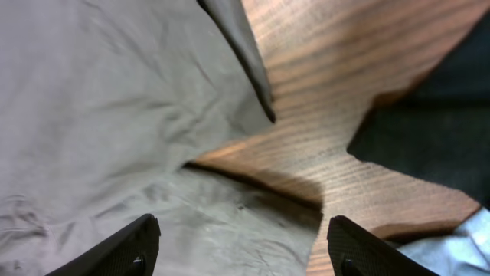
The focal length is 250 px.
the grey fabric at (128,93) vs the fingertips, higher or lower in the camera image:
higher
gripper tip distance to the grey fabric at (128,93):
0.144 m
